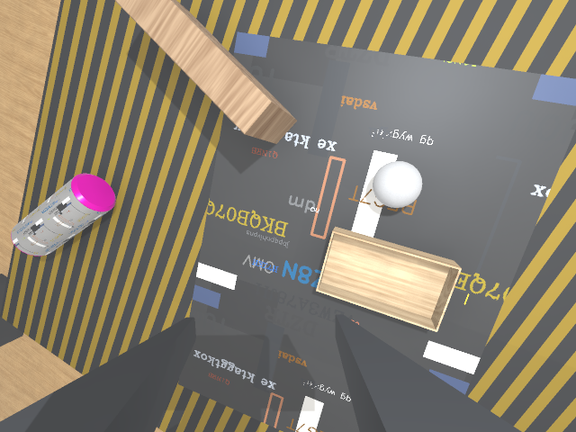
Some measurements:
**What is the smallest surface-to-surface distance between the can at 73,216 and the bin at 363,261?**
270 millimeters

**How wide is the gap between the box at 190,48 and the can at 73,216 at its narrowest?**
186 millimeters

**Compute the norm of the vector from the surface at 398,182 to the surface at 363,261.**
98 millimeters

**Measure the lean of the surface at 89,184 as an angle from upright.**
0°

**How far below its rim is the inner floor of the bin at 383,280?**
23 millimeters

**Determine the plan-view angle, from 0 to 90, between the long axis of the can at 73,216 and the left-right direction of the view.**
30°

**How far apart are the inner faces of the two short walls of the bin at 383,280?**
116 millimeters

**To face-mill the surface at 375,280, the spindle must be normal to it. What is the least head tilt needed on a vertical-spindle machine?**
0°

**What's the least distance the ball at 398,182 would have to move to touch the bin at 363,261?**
37 millimeters

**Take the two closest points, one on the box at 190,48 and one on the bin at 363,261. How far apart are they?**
108 millimeters

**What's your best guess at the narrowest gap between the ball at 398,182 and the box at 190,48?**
97 millimeters

